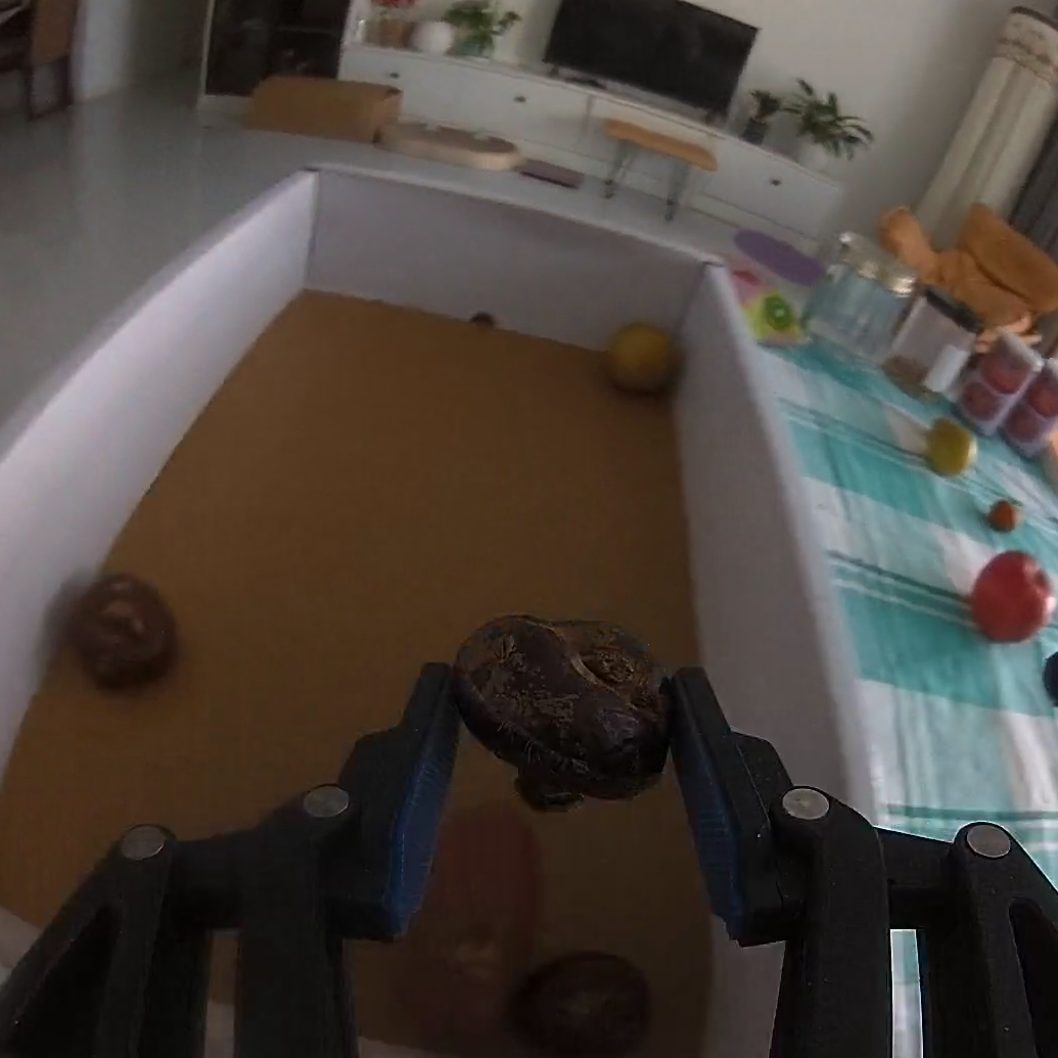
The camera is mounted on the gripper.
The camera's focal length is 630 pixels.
Is it wrong to say the red apple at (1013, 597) isn't to the right of the yellow-green fruit at (644, 361)?
Answer:
yes
Does the right half of the photo contain less or more of the striped teal cloth at (967, 739) than the left half?
Answer:
more
Should a rope on the yellow fruit at (951, 449) be pulled rightwards to centre it in the frame?
Answer:
no
Of the two upright gridlines in a rule-of-thirds overlay, which one, left or right, is more distant from the red apple?
Answer:
left
Going by the picture, should the yellow fruit at (951, 449) be shifted right or left to make it more off-centre?
Answer:
right
